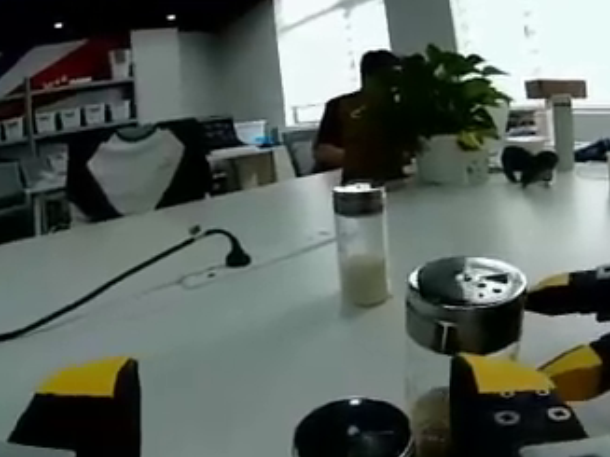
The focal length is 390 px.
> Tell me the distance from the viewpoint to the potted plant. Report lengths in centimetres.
94 centimeters
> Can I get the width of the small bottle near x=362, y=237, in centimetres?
5 centimeters
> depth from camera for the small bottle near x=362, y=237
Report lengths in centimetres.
38 centimeters
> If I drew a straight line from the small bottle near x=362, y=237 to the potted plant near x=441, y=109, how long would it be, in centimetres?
68 centimeters
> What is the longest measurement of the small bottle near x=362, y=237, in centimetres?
13 centimeters
